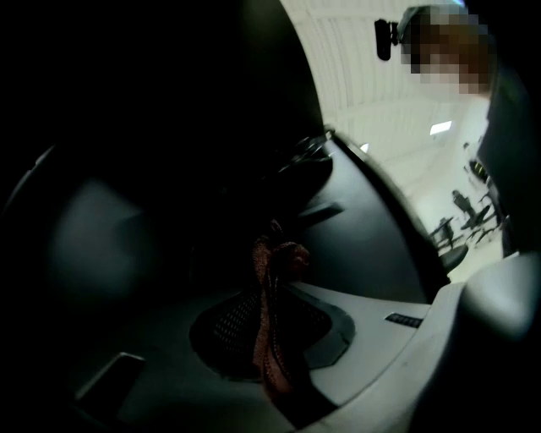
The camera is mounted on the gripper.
- which of the point at (363, 225) and the point at (352, 186) does the camera see from farther away
Answer in a sentence.
- My answer is the point at (352, 186).
- Is the point at (329, 128) or the point at (347, 173) the nearer one? Answer in a sentence.
- The nearer one is the point at (347, 173).
- What is the depth value of the point at (367, 235)? No need to be exact. Tell me briefly.
- Depth: 13 centimetres.
- camera-to-point at (323, 104) minus camera-to-point at (379, 233)? No need to be exact. Tell me briefly.
- About 131 centimetres further away.
- Can you measure the point at (329, 128) to the point at (347, 173)? No need to be exact. Tell me briefly.
- About 15 centimetres apart.
- Please estimate how far the point at (379, 233) lies from the point at (363, 225). No need to be exact. Tell me briefly.
- Close to 2 centimetres.
- how far between the point at (367, 235) and the point at (352, 186)
No need to be exact. Tell me briefly.
- Roughly 8 centimetres in a straight line.
